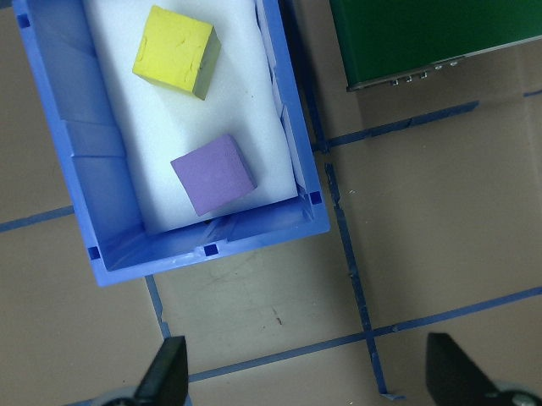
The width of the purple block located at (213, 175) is 6.1cm.
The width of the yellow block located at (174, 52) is 7.4cm.
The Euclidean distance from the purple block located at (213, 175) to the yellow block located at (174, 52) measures 11.4cm.
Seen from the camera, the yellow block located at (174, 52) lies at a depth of 34.9cm.
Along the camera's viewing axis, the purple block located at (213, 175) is 36.5cm out.
